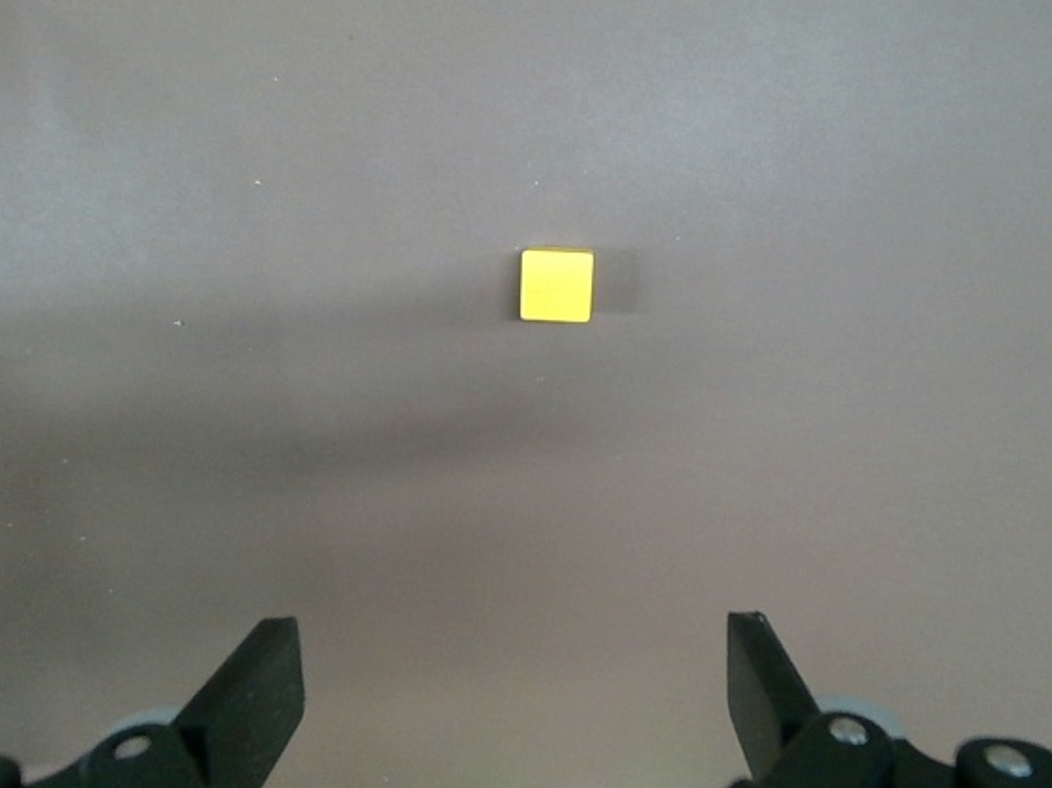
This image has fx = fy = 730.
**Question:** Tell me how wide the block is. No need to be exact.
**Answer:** ~52 mm

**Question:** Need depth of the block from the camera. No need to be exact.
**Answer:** ~520 mm

